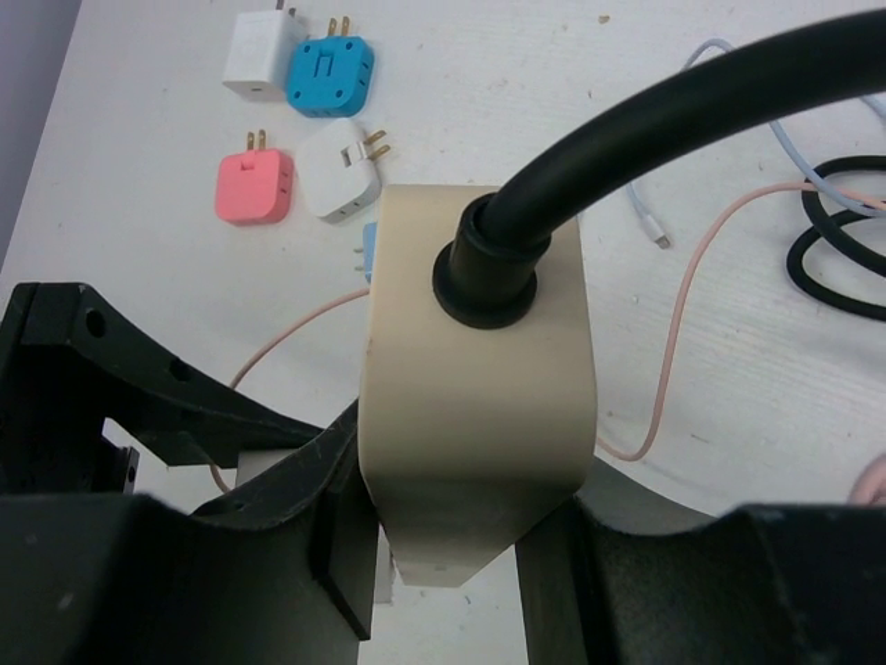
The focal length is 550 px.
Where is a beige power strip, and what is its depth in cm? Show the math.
Location: (478, 419)
Edges: (362, 385), (594, 385)
Apparent span = 594 - 362 = 232 px
Real span ≈ 3.4 cm
Distance = focal length * real span / apparent span = 550 * 3.4 / 232 = 8.1 cm
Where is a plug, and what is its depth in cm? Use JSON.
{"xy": [330, 72], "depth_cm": 39.9}
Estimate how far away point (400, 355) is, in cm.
8.0
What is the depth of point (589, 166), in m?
0.061
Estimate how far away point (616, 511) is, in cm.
7.7
